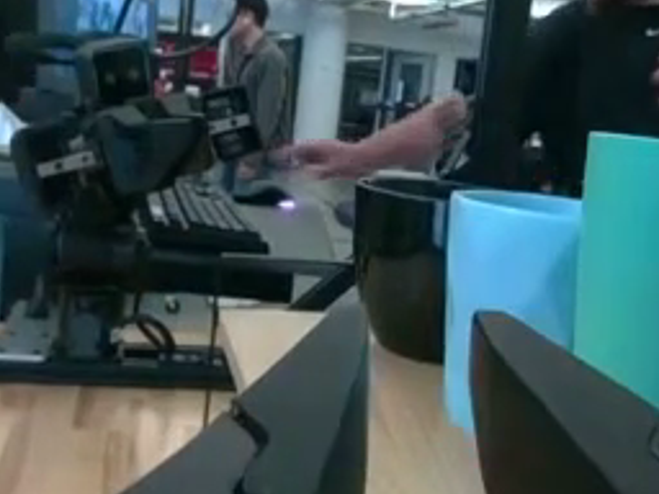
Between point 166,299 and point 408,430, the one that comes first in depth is point 408,430.
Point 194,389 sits 71cm from the camera.
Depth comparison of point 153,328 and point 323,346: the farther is point 153,328.
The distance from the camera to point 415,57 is 459cm.
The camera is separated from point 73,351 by 74cm.
